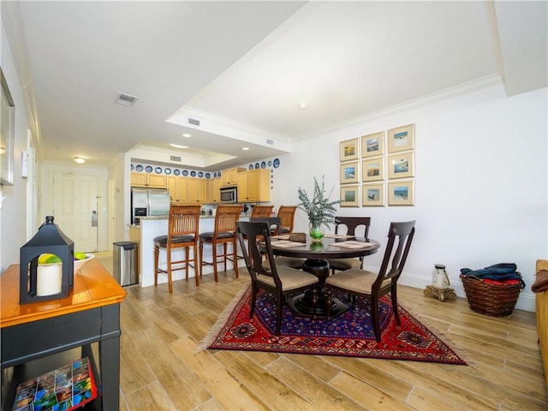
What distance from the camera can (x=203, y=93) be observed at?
299cm

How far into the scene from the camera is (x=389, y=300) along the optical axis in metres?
2.75

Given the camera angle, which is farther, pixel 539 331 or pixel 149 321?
pixel 149 321

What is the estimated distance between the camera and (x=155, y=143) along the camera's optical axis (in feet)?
17.4

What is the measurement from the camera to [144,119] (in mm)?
3117

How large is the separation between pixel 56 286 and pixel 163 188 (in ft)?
18.1

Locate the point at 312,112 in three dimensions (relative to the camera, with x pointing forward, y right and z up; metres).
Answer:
(3.56, 0.56, 1.37)

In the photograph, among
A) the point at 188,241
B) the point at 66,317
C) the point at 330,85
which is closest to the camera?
the point at 66,317

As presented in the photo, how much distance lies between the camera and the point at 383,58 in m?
2.29

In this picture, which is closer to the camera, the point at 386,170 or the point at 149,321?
the point at 149,321

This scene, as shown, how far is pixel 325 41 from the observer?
2041 mm

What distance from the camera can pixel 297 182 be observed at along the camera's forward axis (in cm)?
478

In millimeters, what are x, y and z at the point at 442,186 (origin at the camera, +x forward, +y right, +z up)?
(3033, 2106, 241)

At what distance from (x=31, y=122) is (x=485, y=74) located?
543cm

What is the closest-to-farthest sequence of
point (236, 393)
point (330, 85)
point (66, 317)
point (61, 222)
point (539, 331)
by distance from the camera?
1. point (66, 317)
2. point (236, 393)
3. point (539, 331)
4. point (330, 85)
5. point (61, 222)

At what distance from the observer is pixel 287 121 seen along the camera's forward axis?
3912 mm

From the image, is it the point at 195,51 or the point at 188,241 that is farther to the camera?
the point at 188,241

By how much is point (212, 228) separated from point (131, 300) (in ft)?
5.47

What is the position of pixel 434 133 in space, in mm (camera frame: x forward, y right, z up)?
(3096, 2051, 924)

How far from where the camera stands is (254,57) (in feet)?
7.43

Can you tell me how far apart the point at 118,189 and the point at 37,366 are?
477cm

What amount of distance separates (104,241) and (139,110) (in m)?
5.54

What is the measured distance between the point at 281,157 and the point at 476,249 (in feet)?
11.6
